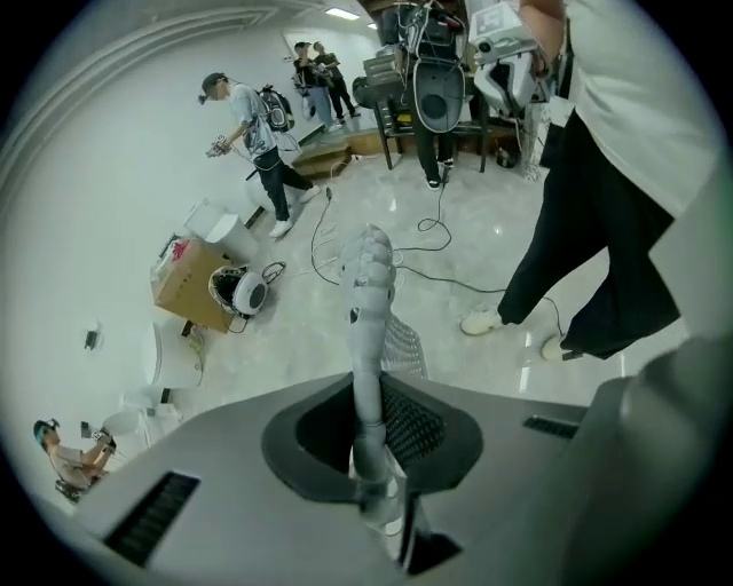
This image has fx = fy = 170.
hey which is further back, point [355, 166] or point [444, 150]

Point [355, 166].

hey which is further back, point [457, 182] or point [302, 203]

Point [302, 203].

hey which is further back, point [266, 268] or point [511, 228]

Point [266, 268].

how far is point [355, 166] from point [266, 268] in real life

1.6 m.

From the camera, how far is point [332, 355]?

0.9 m.

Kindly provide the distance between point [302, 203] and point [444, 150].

1.6 m.

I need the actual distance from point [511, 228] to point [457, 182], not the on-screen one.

0.7 m.

